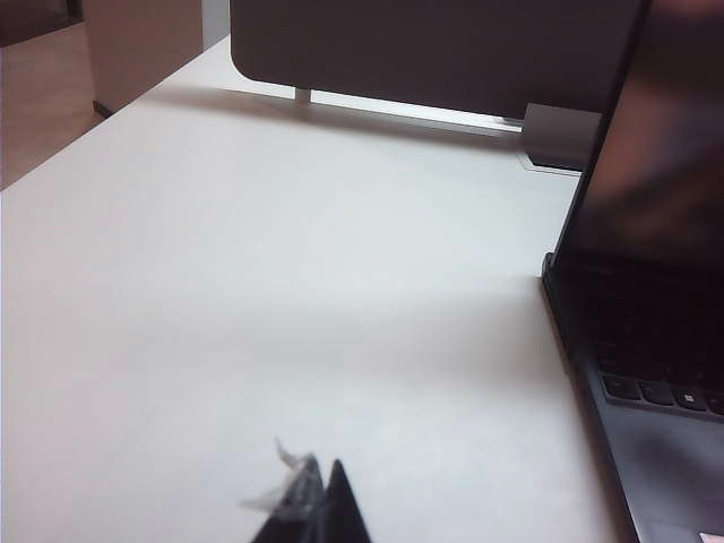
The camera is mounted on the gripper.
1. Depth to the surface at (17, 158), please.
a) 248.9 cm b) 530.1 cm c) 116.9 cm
a) 248.9 cm
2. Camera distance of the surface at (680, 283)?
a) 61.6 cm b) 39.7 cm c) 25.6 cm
b) 39.7 cm
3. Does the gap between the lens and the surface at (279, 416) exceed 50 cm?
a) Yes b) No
b) No
